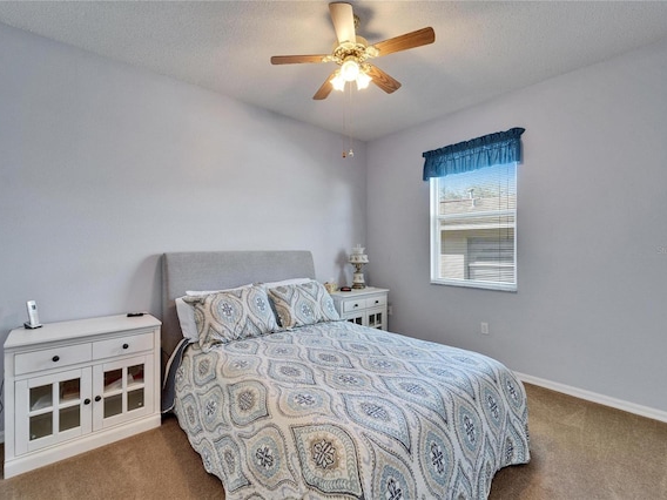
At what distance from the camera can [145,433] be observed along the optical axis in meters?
2.16

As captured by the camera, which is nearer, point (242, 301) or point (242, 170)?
point (242, 301)

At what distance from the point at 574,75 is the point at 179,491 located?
401 centimetres

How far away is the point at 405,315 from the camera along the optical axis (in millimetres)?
3992

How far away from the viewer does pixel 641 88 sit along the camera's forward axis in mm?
2466

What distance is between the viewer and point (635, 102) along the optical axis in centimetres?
249

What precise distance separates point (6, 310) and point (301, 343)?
1.91 m

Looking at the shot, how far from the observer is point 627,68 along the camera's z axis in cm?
252

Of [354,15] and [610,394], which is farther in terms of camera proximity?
[610,394]

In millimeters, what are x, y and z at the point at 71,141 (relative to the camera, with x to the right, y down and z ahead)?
(-1879, -777, 2260)

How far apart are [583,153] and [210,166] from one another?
317cm

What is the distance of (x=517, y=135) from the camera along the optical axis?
3026 mm

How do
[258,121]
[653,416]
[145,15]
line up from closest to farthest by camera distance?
[145,15], [653,416], [258,121]

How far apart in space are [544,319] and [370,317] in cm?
170

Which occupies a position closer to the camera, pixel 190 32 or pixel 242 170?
pixel 190 32

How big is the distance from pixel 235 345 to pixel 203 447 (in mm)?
596

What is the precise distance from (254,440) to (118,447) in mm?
1185

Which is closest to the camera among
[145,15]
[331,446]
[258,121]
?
[331,446]

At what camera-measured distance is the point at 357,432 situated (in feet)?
4.08

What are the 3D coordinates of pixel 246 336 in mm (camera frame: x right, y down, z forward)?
(-634, 620, 2317)

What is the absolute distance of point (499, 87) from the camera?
2.98 meters

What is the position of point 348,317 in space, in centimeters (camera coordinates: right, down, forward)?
(15, 73, 353)

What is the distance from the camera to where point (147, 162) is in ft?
8.50
